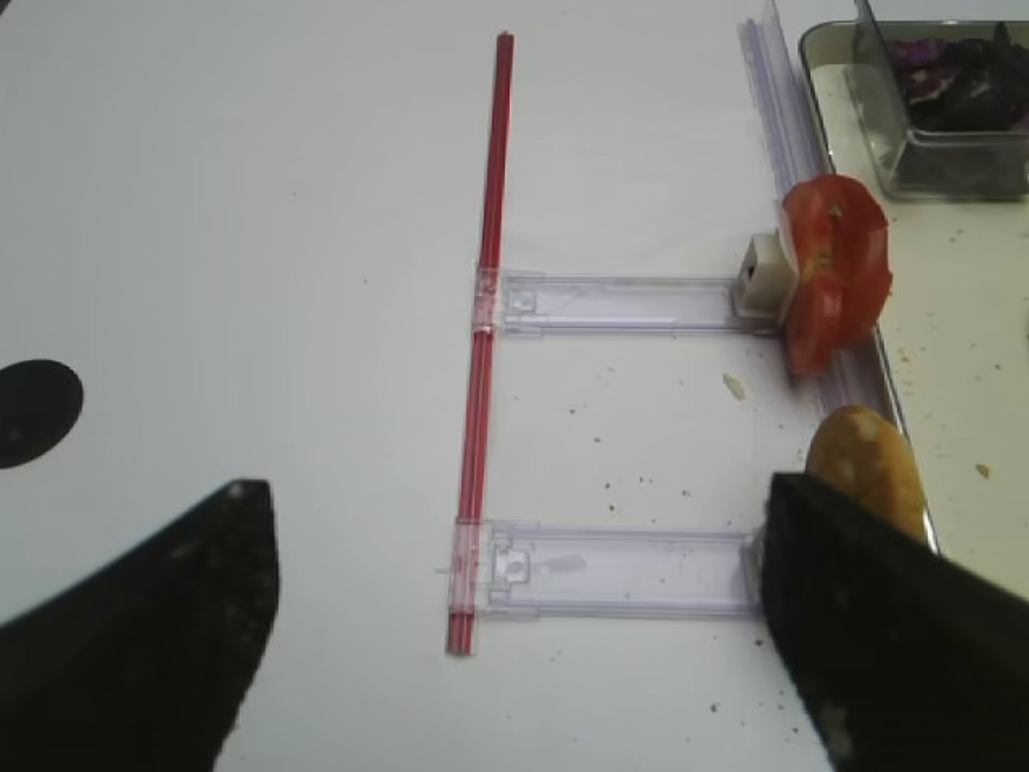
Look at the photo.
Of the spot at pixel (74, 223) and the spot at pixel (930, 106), the spot at pixel (74, 223) is lower.
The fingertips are eight inches off the work surface.
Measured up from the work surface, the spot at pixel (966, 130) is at one inch.
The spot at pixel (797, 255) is two inches above the work surface.
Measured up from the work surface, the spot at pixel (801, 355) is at one inch.
